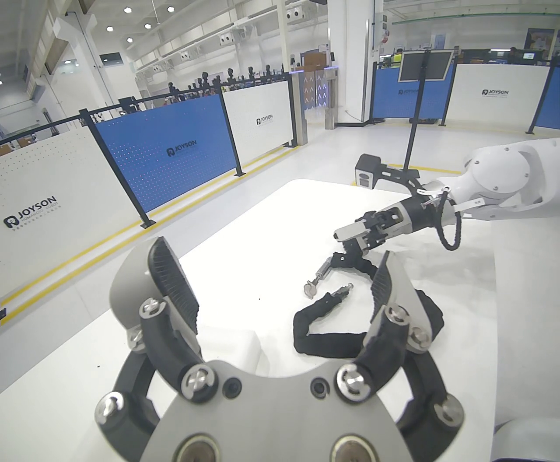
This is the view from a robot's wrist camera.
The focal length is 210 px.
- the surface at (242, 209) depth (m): 2.260
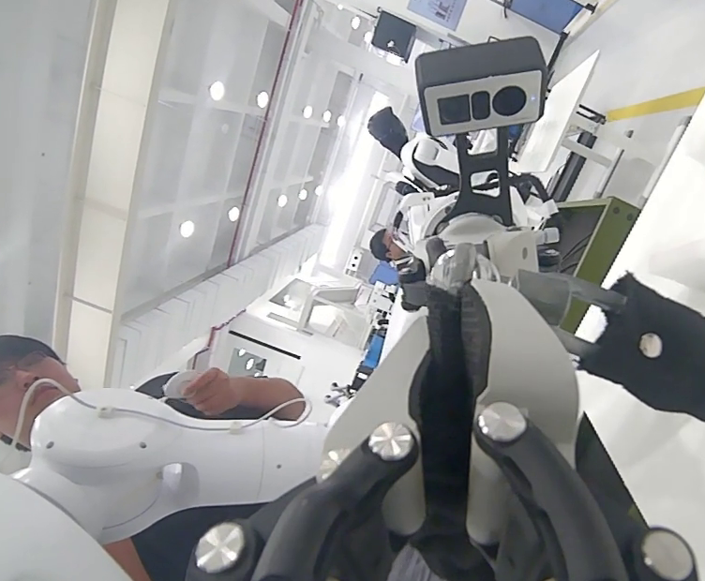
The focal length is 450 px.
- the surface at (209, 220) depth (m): 6.141
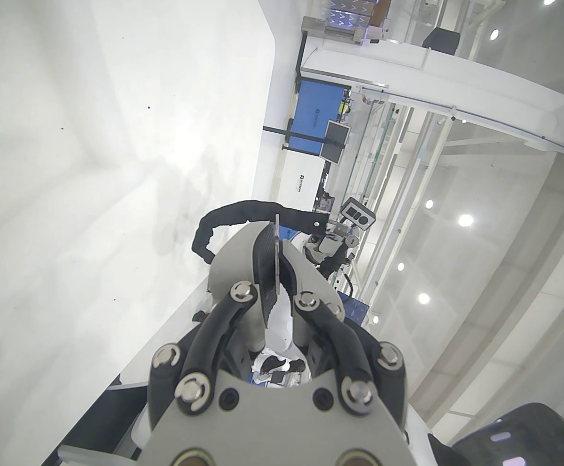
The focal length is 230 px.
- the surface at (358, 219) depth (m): 0.454
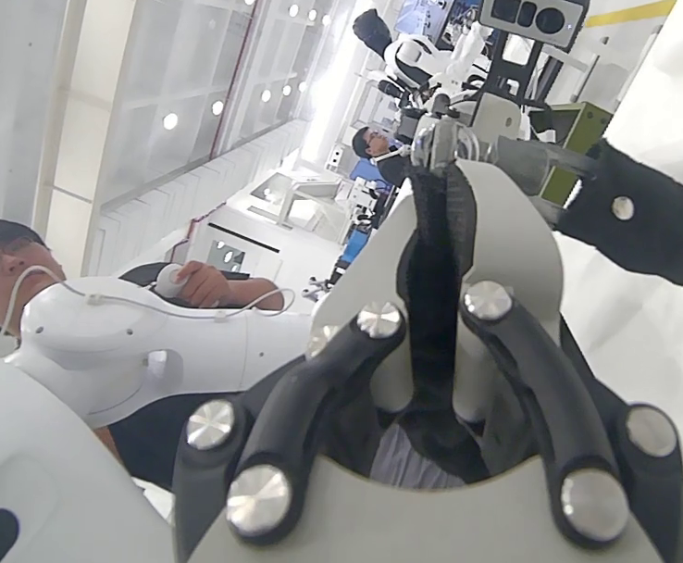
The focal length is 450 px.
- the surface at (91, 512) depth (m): 0.330
